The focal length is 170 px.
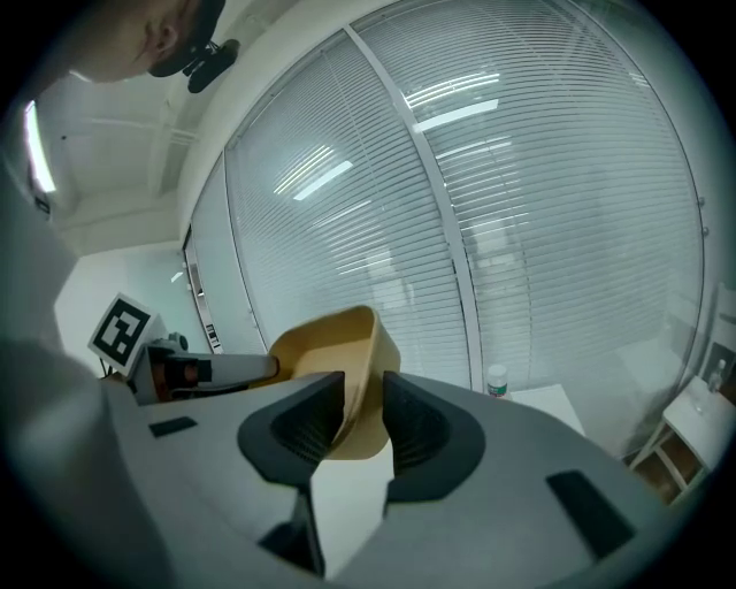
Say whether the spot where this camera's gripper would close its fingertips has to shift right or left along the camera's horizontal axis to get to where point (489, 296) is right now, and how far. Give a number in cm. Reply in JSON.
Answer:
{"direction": "right", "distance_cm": 32.6}

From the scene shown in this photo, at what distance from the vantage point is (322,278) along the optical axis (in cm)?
64.2

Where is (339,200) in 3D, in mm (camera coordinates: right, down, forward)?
(-97, -303, 540)

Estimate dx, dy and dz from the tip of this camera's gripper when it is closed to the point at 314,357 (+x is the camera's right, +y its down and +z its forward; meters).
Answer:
(-0.048, 0.014, 0.059)

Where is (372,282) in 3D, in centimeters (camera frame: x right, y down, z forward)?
(1.0, -2.8, 55.7)

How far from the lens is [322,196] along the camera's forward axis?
0.564 m

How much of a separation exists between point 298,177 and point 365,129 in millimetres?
315

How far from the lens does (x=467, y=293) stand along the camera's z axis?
0.402m

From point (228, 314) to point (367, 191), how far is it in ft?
4.497

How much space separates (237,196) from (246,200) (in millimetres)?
135

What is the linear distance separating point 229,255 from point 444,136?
4.171 feet

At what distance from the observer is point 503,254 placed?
0.369 metres

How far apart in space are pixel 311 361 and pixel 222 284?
55.29 inches

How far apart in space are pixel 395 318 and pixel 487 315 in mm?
272

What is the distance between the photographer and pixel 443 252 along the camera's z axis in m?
0.444

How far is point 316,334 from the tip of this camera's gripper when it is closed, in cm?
7.6

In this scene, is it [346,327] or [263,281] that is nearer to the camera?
[346,327]

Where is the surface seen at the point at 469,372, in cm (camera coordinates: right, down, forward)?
(31.7, 25.5, 47.3)

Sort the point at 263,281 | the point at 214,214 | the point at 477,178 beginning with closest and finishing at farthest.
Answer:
the point at 477,178
the point at 263,281
the point at 214,214

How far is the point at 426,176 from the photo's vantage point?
0.411m

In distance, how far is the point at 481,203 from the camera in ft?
1.195

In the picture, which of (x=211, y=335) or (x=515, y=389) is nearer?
(x=515, y=389)

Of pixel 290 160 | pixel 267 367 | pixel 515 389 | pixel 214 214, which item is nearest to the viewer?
pixel 267 367

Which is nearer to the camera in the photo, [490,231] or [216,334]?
[490,231]

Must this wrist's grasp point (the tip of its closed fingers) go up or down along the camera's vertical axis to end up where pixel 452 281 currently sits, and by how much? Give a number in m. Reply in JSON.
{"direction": "up", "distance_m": 0.080}

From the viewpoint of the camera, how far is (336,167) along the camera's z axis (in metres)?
0.516

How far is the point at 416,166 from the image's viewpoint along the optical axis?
1.358ft
